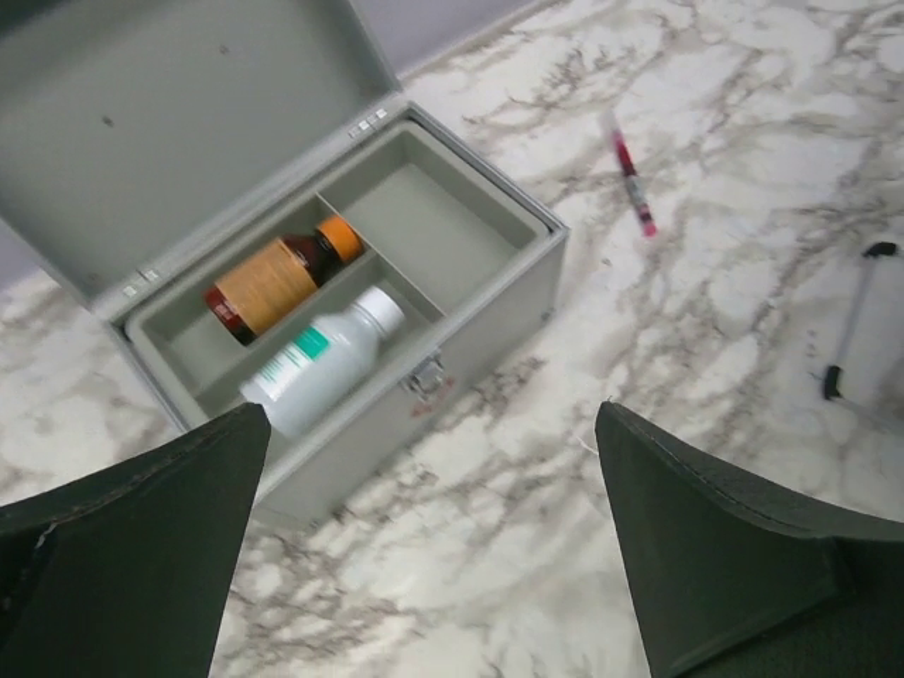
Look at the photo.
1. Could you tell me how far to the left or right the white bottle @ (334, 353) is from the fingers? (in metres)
0.062 metres to the left, more or less.
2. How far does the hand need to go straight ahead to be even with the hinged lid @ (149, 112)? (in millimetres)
256 millimetres along the approach axis.
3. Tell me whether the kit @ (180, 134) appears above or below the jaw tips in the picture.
In the picture, the kit @ (180, 134) is above the jaw tips.
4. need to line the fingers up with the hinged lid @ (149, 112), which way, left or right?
Left, I think.
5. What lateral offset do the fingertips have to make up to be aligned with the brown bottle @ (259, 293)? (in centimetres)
Should be 11.3 centimetres to the left.
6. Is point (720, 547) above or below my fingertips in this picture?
In the picture, point (720, 547) is below the fingertips.
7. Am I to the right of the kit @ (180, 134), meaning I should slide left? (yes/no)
yes
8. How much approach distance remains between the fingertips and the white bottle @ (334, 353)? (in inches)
Around 4.6 inches forward.
